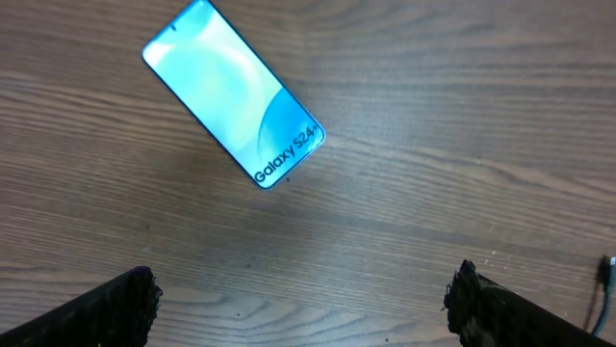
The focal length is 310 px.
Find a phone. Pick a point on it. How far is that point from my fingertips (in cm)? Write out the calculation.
Where the fingertips would meet: pixel (305, 284), depth ≈ 9.5 cm
Phone: pixel (199, 56), depth ≈ 25.9 cm
Ahead = object depth - fingertip depth = 25.9 - 9.5 = 16.4 cm
Right of the fingertips ≈ -9.0 cm
Down from the fingertips ≈ -13.1 cm
Total distance = √(ahead² + right² + down²) = √(16.4² + (-9.0)² + (-13.1)²) = 22.8 cm
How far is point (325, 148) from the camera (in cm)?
28.0
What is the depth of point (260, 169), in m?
0.270
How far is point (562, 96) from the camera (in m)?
0.284
